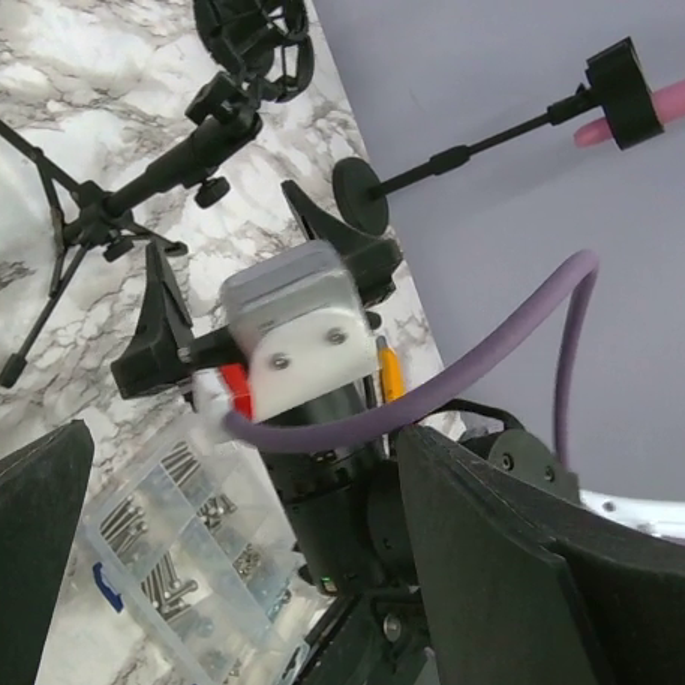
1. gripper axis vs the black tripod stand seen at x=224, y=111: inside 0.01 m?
No
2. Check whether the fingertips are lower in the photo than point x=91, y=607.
No
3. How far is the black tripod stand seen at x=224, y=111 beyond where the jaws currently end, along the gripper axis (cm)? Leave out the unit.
19.8
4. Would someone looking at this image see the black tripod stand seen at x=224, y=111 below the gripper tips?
No
